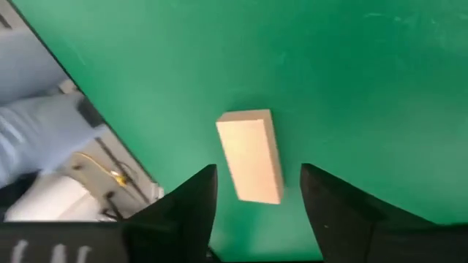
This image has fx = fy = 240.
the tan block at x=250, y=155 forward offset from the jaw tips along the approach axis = 3.8 centimetres.
